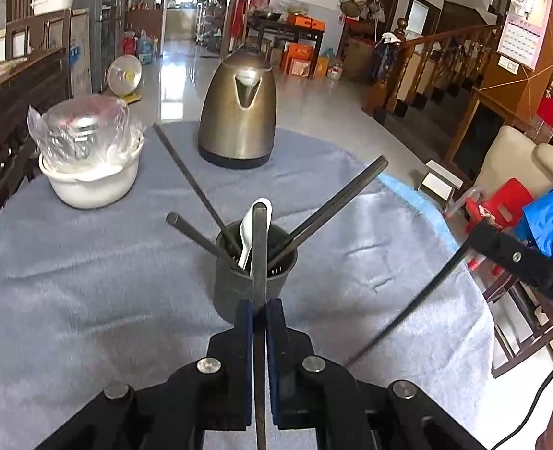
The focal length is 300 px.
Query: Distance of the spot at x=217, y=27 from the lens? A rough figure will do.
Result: roughly 3.7 metres
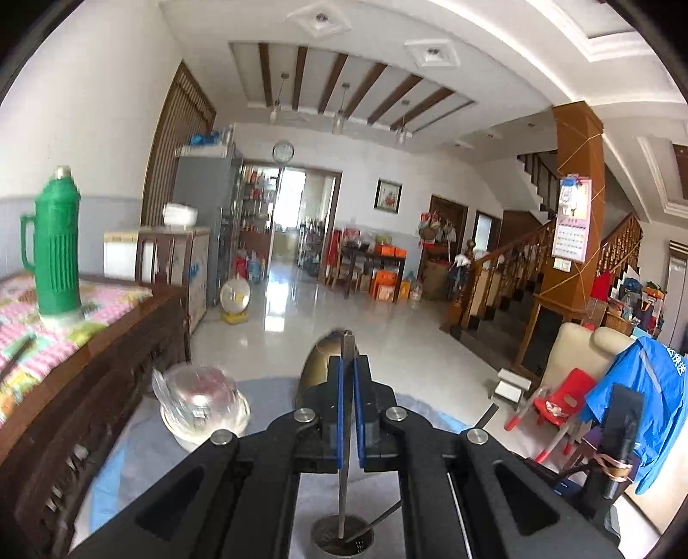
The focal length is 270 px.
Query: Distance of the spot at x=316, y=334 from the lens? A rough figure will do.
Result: roughly 2.6 metres
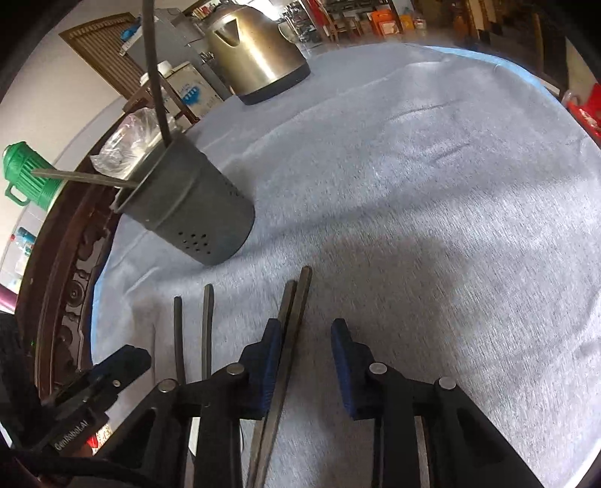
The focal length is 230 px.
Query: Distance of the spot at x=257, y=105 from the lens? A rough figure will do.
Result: roughly 0.3 metres
